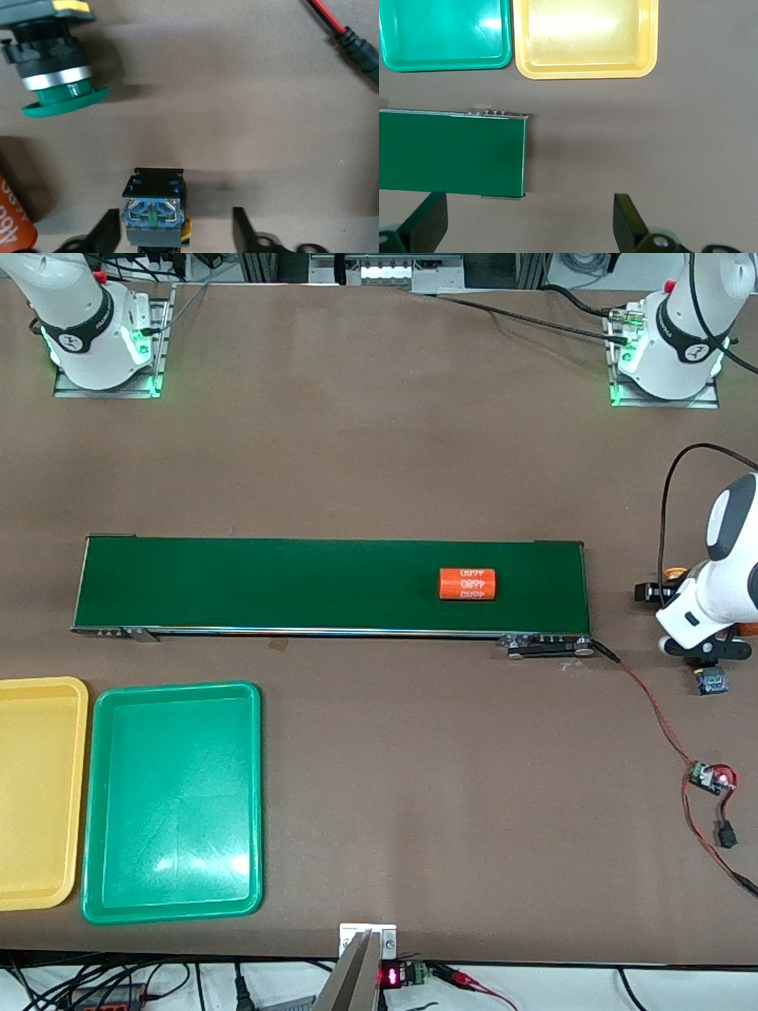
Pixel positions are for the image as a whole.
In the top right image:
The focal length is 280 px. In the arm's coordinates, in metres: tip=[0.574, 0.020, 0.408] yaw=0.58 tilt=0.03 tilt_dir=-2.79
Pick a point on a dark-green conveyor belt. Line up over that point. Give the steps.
Dark-green conveyor belt: at (418, 151)
Where the gripper would land: (549, 104)
Offset right in the picture ~ -0.241 m
Offset up in the picture ~ -0.074 m
Picture right, in the arm's axes = (cos(yaw), sin(yaw)) = (cos(0.58), sin(0.58)) = (0.836, 0.548)
Picture up, in the arm's axes = (-sin(yaw), cos(yaw)) = (-0.548, 0.836)
Move = offset right * picture right + offset up * picture up = -0.241 * (0.836, 0.548) + (-0.074) * (-0.548, 0.836) = (-0.161, -0.194) m
New position = tip + move = (0.574, 0.020) + (-0.161, -0.194) = (0.413, -0.174) m
Length of the move = sqrt((-0.161)**2 + (-0.194)**2) = 0.252 m
Already lined up (within 0.02 m)? 0.252 >= 0.02, so no
